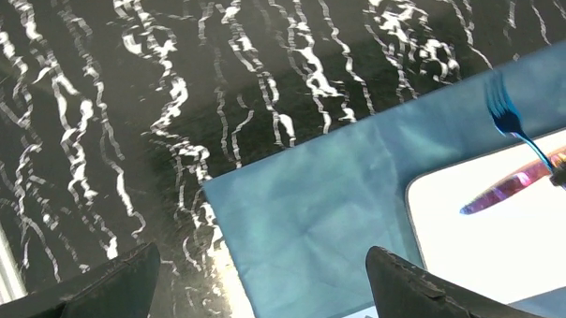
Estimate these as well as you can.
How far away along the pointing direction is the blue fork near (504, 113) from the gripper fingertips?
About 0.258 m.
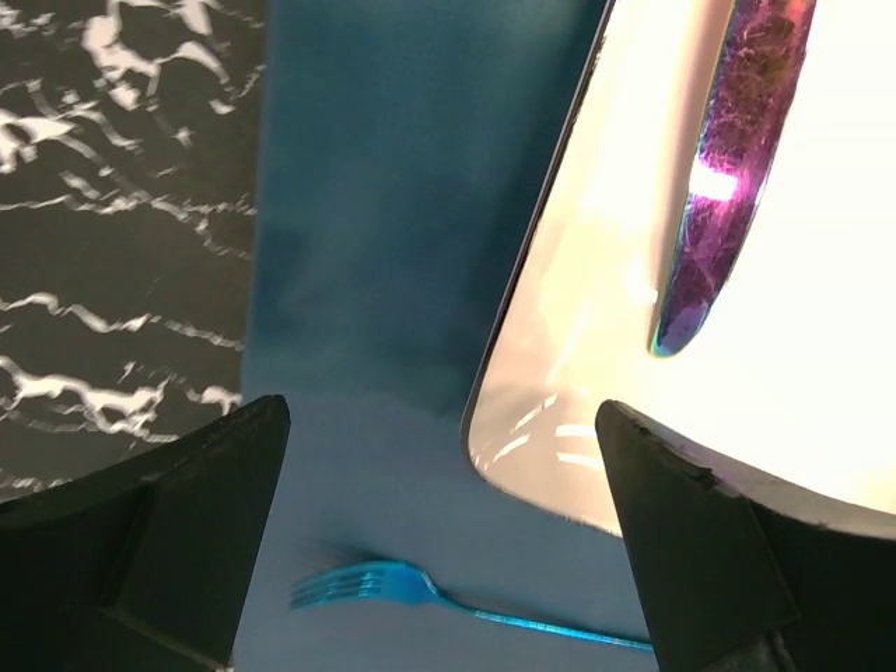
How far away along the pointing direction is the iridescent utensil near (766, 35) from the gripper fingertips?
About 0.047 m.
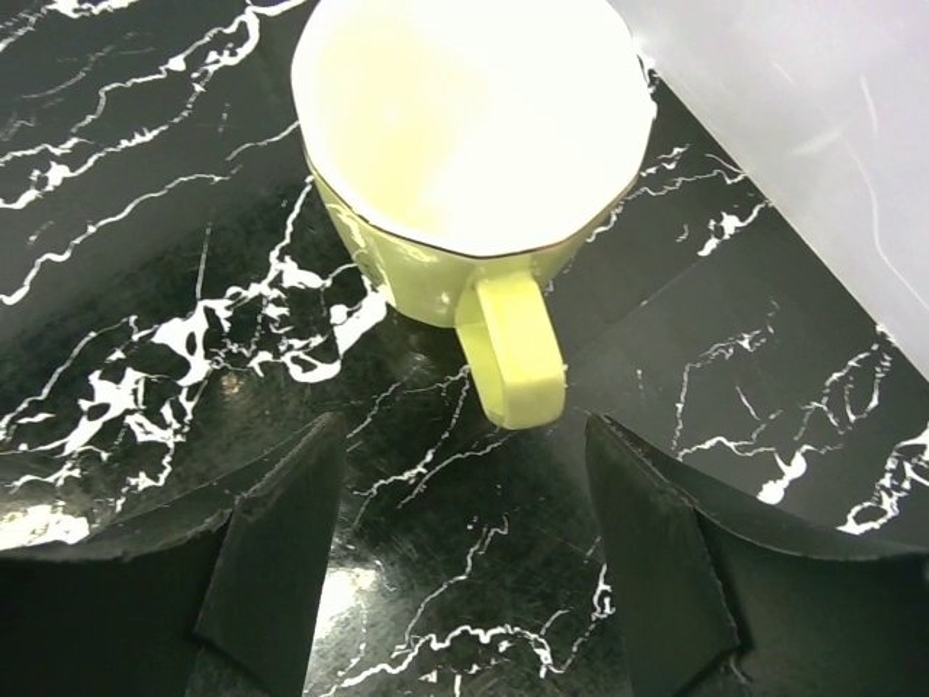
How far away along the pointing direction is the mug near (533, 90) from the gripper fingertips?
About 0.056 m.
